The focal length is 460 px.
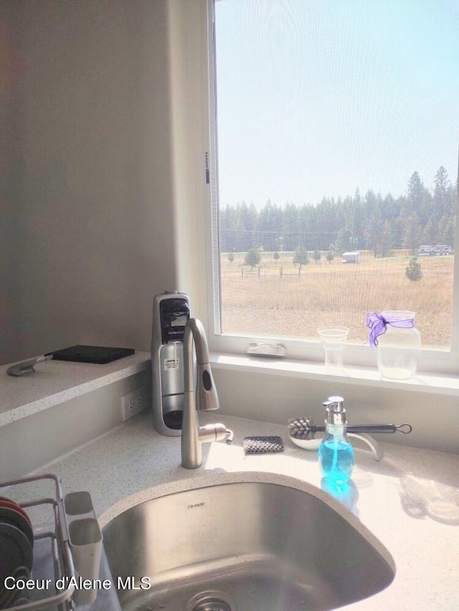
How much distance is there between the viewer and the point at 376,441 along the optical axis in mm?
1237

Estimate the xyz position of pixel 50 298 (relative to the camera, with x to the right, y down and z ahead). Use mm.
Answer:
(-685, -27, 1742)

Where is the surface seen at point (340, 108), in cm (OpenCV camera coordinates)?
(33, -58, 134)

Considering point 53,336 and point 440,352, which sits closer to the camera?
point 440,352

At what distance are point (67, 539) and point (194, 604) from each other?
48 cm

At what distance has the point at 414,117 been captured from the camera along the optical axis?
124 cm

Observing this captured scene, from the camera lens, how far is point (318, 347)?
1.44 meters

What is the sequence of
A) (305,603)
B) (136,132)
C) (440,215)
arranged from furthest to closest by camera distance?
1. (136,132)
2. (440,215)
3. (305,603)

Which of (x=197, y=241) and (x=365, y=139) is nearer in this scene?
(x=365, y=139)

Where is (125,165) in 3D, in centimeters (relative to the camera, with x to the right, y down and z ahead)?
(-35, -48, 154)

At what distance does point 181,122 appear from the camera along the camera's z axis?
1508 millimetres

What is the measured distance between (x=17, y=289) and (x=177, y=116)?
3.06ft

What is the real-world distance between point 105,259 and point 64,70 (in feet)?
2.26

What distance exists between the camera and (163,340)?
1.32 metres

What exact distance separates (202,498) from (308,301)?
0.66 meters

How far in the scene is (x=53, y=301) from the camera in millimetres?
1737

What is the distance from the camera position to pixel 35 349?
1.82 meters

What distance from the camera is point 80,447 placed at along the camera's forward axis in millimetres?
1277

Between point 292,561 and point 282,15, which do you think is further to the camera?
point 282,15

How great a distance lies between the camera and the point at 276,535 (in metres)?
1.13

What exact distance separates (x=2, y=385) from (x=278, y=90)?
3.89 ft

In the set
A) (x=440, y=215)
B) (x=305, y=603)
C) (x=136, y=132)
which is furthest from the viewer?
(x=136, y=132)

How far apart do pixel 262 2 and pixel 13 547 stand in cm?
157
